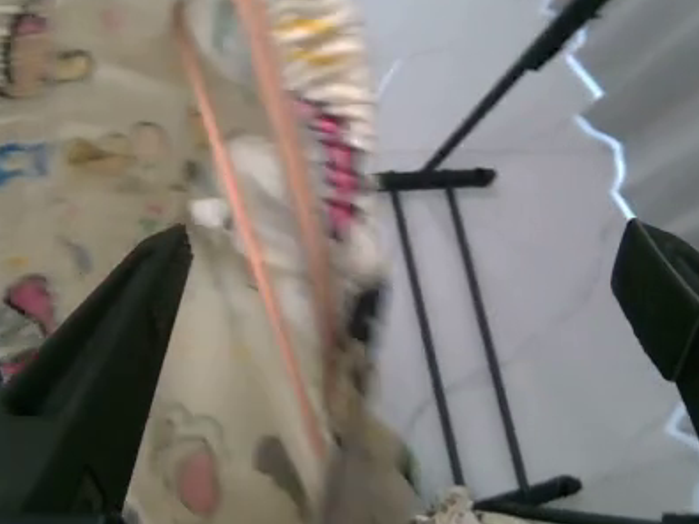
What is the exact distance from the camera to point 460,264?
1297 millimetres

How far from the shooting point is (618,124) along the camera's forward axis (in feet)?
4.95

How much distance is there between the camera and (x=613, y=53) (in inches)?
59.34

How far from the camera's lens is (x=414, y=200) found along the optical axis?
131.3cm

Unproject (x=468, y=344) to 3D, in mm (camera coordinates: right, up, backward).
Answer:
(257, -178, -1239)

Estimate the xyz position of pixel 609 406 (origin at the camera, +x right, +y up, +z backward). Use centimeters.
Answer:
(60.0, -33.3, -130.5)

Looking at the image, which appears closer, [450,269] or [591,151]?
[450,269]

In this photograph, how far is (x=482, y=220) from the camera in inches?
53.37

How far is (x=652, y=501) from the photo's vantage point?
1260 millimetres

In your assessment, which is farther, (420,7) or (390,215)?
(420,7)

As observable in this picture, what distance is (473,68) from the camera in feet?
4.90

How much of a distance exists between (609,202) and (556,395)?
555 mm

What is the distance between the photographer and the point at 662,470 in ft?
4.25

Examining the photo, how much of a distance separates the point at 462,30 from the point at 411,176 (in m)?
0.52

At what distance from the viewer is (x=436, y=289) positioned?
125.9cm

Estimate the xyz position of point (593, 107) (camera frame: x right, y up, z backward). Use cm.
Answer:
(66.6, 42.3, -153.4)

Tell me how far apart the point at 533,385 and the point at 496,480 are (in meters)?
0.23

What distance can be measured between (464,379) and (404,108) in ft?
2.15

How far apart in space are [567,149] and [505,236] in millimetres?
348

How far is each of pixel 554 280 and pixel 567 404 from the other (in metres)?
0.29

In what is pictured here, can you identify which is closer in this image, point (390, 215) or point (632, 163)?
point (390, 215)
